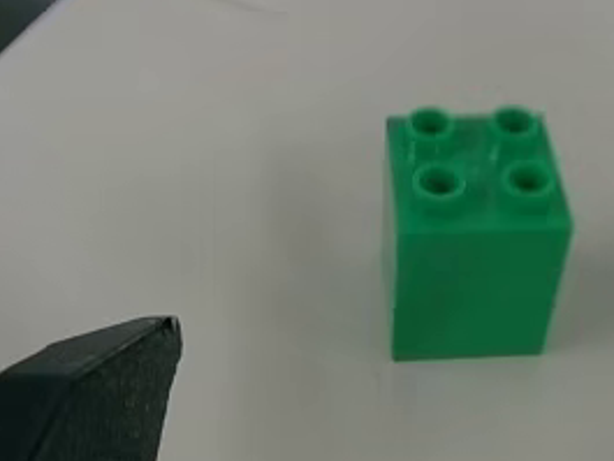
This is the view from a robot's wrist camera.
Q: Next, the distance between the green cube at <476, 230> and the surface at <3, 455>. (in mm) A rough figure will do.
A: 104
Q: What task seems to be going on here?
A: The gripper seems to be getting ready to pick up the toy block.
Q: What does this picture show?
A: A green toy building block with four round studs on top sits on a pale, plain surface, with part of a dark gripper at the lower left.
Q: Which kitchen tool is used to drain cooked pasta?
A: A colander
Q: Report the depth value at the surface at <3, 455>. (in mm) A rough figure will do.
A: 70
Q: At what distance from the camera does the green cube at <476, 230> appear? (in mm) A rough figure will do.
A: 158
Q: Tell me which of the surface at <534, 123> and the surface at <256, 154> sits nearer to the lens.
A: surface at <534, 123>
